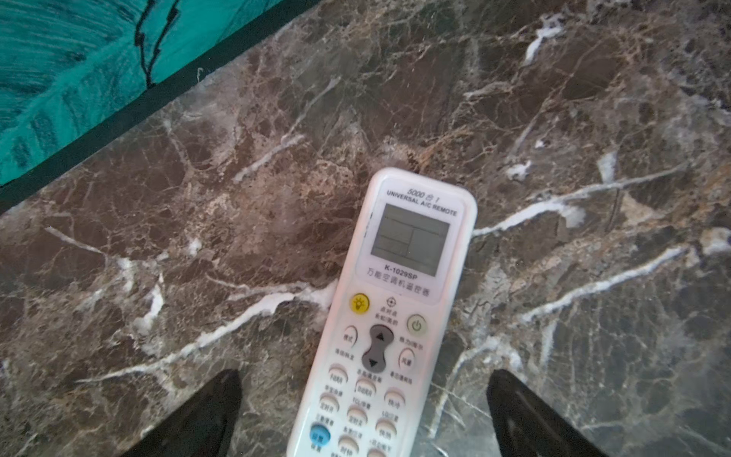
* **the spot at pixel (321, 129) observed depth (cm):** 15
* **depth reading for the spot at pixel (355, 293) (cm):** 11
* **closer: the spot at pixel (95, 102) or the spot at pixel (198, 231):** spot at pixel (198, 231)
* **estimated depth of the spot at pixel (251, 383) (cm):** 13
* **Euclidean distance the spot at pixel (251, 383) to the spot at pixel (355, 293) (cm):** 8
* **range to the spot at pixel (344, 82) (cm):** 15
